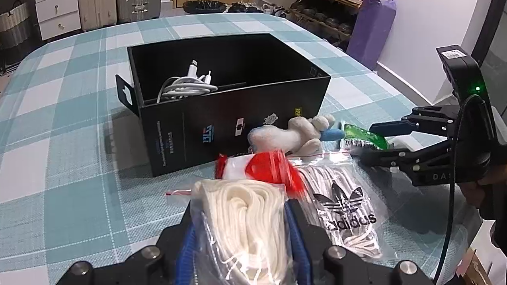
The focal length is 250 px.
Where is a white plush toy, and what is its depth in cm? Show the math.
Position in the image: (305, 135)
Opposite edges: (291, 119), (300, 155)
Apparent size = √((300 - 291)² + (155 - 119)²) = 37 px
Physical size ≈ 3.6 cm
Depth = focal length · physical size / apparent size = 250 · 3.6 / 37 = 24.3 cm
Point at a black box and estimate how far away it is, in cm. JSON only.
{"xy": [251, 71], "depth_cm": 31.9}
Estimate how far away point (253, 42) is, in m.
0.290
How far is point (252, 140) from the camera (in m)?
0.212
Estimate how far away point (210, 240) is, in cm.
10.0
